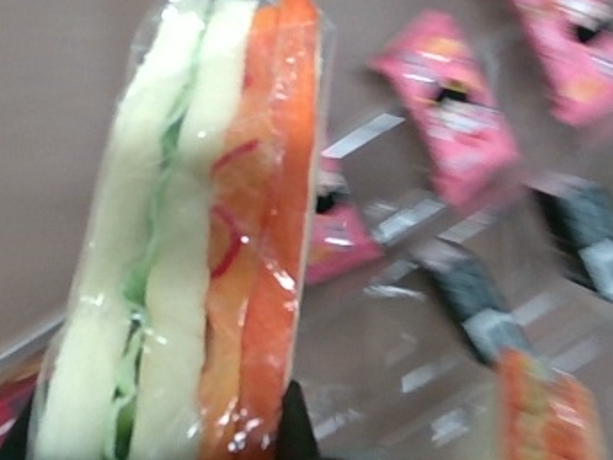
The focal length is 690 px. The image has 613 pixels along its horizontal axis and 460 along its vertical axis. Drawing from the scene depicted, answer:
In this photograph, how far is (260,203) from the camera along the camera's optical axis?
0.14 metres

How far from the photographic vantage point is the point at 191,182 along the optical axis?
145mm

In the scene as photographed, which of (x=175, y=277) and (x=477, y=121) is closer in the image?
(x=175, y=277)

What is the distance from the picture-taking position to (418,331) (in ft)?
1.88

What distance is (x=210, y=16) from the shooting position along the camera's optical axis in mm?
172

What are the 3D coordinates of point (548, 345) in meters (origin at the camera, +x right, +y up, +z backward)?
(0.191, -0.091, -0.586)

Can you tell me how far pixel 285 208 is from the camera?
146 millimetres

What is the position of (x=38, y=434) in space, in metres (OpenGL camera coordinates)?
(-0.048, -0.036, -0.119)

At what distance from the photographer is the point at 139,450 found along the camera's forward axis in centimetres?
11.5

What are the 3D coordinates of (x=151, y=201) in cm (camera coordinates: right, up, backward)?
(-3.3, 0.6, -14.3)

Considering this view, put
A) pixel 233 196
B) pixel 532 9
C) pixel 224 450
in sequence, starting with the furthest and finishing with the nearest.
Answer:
pixel 532 9, pixel 233 196, pixel 224 450

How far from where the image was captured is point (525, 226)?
1.864 feet

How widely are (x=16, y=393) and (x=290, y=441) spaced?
14.80 inches

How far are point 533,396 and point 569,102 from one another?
0.21 m

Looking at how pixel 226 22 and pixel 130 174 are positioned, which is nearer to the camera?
pixel 130 174

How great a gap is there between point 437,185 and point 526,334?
14.1 centimetres

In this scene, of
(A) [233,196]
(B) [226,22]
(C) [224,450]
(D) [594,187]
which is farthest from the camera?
(D) [594,187]

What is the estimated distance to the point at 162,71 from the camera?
162mm

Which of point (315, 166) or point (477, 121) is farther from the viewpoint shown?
point (477, 121)

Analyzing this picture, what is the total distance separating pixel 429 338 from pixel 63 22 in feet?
1.26

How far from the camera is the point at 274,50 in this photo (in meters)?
0.17

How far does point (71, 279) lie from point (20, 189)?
0.09 m

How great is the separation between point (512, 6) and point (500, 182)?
0.14m
